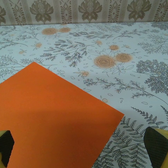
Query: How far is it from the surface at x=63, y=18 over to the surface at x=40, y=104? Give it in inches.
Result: 12.2 inches
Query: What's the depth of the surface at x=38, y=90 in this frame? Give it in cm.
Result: 22.2 centimeters
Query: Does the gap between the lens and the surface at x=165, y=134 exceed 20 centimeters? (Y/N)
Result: N
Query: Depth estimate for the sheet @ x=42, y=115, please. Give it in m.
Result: 0.191 meters
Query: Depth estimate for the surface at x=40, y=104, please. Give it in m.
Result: 0.203 meters
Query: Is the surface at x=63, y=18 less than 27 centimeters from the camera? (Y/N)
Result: N
